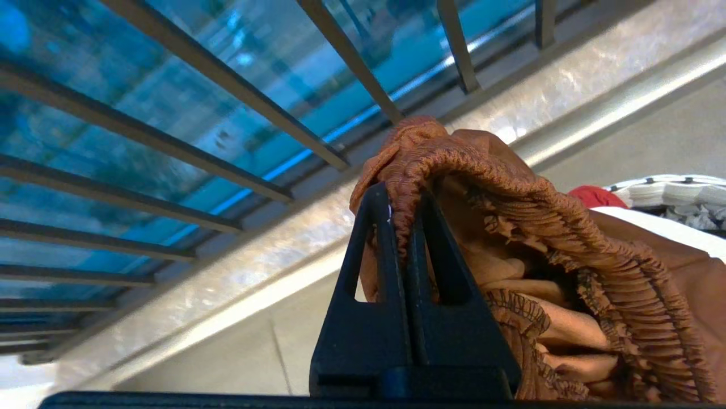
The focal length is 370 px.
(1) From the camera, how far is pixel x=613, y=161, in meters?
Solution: 0.805 meters, roughly.
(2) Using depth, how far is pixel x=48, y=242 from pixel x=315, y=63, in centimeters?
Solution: Straight line: 47.3 centimeters.
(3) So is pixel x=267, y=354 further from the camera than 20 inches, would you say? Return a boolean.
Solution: True
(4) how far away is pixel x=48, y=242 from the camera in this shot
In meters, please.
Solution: Its depth is about 0.545 meters.
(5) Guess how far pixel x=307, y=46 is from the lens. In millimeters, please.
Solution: About 450 millimeters from the camera.
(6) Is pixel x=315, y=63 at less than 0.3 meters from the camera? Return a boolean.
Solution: False
